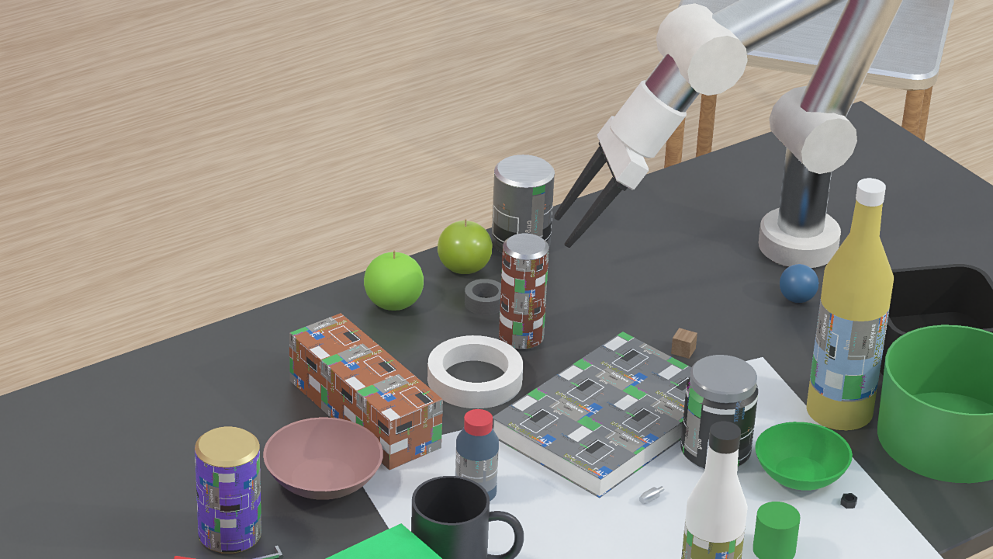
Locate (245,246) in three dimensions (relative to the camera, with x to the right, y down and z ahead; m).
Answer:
(-0.435, -0.057, 4.266)

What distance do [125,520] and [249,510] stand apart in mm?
152

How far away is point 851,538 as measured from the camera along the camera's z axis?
103.21 inches

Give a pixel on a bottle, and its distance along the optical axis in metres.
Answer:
[717, 501], 2.410 metres

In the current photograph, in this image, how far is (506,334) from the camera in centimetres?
287.7

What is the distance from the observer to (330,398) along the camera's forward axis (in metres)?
2.749

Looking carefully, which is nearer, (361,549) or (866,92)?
(361,549)

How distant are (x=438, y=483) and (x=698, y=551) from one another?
0.918ft

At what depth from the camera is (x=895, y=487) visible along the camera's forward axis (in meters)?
2.697

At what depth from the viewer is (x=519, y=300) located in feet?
9.325

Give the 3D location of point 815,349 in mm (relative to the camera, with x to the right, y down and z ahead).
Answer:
(357, 79, 2756)

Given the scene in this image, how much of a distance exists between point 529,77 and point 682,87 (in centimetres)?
199.1

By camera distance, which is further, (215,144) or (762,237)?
(215,144)

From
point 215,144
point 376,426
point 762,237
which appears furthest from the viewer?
point 215,144

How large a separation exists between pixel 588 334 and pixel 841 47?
45.4cm

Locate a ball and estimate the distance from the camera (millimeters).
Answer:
(799, 283), 2958 millimeters

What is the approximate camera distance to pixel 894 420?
2717 mm

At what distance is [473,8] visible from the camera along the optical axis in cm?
502.6

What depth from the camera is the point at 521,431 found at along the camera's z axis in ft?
8.899
